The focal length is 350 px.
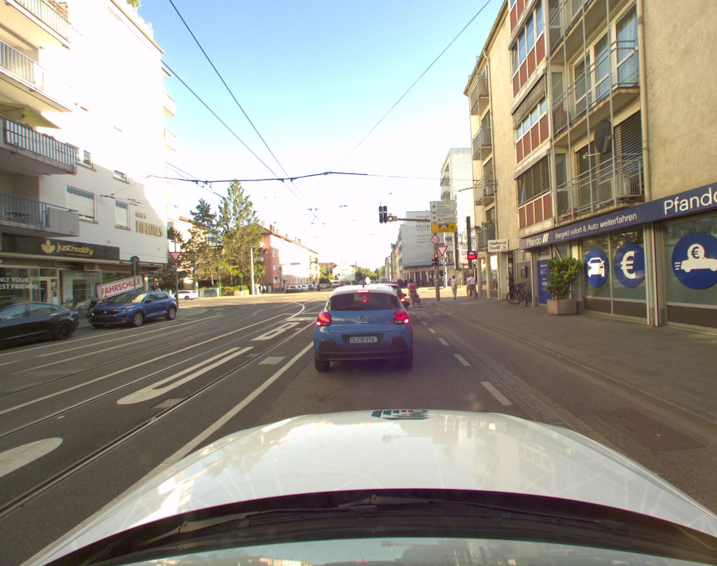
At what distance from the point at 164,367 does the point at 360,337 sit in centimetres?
405

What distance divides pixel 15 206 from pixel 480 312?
20660 mm

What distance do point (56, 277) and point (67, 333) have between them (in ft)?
24.0

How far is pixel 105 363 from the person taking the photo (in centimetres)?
792

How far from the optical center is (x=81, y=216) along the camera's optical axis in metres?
19.1

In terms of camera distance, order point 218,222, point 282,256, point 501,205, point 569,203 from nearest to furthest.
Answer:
point 569,203
point 501,205
point 218,222
point 282,256

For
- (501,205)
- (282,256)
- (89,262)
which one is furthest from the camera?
(282,256)

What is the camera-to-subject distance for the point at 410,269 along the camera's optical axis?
73.0 meters

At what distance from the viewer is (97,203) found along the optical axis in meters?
20.0

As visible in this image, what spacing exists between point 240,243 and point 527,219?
56.7m

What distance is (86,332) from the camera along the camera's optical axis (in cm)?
1511

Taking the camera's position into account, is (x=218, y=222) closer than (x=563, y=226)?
No

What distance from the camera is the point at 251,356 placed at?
7.73 meters

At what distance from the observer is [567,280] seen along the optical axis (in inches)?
417

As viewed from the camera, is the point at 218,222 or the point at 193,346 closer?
the point at 193,346

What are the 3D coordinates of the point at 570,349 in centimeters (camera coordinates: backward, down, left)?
(-610, 124, -401)

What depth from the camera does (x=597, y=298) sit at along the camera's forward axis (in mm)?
9841

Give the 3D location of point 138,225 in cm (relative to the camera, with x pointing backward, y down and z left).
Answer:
(-2306, -351, 1342)

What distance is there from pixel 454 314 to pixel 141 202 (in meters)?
20.8

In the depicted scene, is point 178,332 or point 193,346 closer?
point 193,346

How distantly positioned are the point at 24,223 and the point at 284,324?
1309 centimetres

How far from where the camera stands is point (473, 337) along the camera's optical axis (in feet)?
28.8

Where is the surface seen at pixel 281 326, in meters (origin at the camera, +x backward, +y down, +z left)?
(-12.67, 1.52, 2.63)
